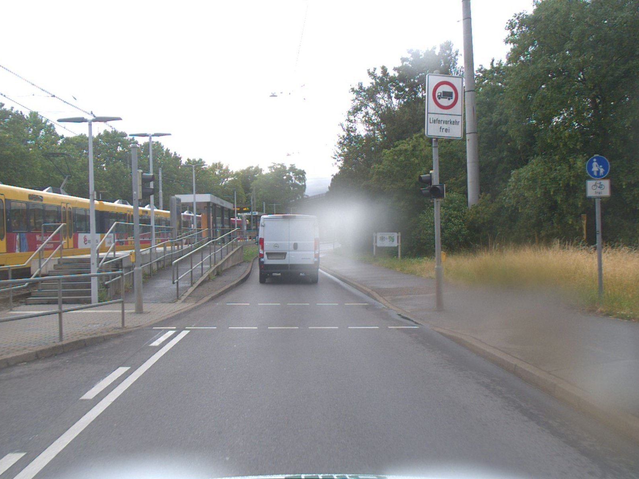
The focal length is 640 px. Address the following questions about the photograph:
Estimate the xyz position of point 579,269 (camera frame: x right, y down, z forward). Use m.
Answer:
(5.40, 0.59, 13.53)

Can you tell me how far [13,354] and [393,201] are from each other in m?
26.6

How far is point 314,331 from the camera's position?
10.2m

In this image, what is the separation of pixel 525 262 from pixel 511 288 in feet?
2.69

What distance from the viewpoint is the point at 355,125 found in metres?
42.5

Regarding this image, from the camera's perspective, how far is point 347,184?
43499mm

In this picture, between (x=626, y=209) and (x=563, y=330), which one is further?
(x=626, y=209)

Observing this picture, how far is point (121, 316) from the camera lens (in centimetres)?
1193

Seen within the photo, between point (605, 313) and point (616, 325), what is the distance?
172 cm

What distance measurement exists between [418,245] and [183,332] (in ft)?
77.0

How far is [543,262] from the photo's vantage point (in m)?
15.6

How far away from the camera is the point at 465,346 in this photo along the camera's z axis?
346 inches

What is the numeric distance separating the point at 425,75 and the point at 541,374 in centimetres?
787

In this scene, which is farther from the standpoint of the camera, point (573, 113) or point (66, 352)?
point (573, 113)

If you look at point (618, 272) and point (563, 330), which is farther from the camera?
point (618, 272)

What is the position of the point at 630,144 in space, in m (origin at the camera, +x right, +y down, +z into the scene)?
(12.04, -3.50, 25.27)

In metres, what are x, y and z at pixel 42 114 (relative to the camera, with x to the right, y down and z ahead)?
(-34.38, -14.75, 78.98)

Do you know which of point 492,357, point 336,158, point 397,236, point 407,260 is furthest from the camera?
point 336,158

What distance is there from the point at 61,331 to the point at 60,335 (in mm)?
453

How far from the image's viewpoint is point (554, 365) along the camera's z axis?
696 cm

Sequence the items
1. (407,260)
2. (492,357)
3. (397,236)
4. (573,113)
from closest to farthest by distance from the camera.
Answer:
(492,357)
(573,113)
(407,260)
(397,236)

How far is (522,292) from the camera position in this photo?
14412 mm

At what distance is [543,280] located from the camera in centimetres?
1413
